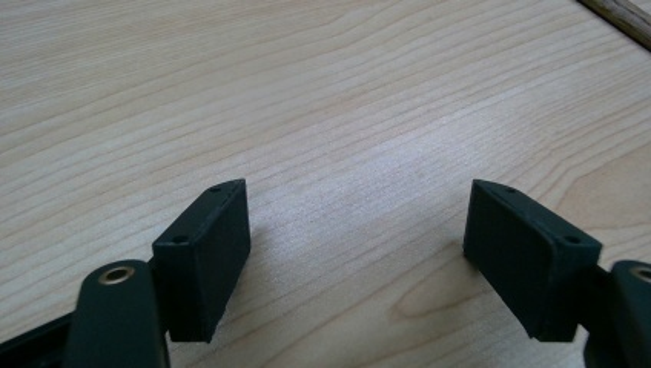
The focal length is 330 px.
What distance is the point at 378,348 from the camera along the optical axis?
0.294 ft

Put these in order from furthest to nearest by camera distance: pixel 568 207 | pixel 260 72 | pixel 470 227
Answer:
pixel 260 72 > pixel 568 207 > pixel 470 227

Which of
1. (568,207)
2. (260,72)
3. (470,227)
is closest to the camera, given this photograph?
(470,227)

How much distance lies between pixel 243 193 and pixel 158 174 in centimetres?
4.9

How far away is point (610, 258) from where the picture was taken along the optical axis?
10.2 centimetres

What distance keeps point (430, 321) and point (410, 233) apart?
2.6cm

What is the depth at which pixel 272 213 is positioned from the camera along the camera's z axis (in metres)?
0.109

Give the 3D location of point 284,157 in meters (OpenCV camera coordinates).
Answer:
(-0.015, -0.010, 0.121)

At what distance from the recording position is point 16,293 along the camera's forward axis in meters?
0.096

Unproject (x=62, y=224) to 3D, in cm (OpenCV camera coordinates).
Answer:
(-8.5, 1.3, 10.7)

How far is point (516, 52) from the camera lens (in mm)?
149

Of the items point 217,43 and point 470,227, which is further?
point 217,43

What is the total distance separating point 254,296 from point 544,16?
0.608 feet

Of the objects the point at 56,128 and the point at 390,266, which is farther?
the point at 56,128

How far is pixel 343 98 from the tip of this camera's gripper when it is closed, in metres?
0.047

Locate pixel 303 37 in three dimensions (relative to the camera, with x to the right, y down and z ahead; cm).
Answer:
(-1.0, -6.8, 15.4)

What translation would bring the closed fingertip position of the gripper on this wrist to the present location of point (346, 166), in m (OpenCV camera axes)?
(-0.002, -0.014, 0.005)

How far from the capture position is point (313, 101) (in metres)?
0.134

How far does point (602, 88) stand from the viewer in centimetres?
13.9

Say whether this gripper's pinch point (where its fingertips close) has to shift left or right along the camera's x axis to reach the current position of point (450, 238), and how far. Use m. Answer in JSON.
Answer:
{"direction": "right", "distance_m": 0.030}

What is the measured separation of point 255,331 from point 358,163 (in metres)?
0.064

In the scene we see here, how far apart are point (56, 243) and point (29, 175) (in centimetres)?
3.1

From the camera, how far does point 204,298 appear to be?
64 millimetres

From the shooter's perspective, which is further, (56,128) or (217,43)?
(217,43)

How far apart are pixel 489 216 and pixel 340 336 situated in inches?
1.98

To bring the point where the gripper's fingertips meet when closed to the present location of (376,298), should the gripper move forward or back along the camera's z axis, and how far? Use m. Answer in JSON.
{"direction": "back", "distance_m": 0.017}

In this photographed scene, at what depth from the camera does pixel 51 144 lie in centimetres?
12.3
